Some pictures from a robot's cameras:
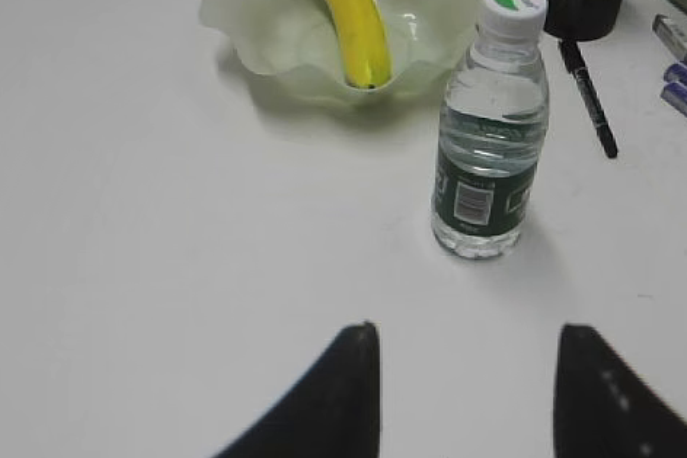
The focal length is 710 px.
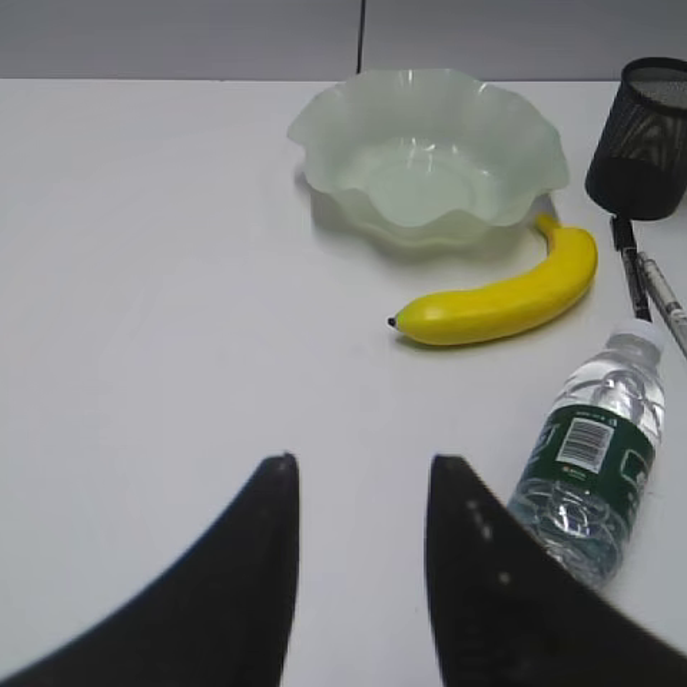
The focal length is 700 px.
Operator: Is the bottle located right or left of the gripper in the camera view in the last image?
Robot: right
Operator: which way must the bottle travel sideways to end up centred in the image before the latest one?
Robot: left
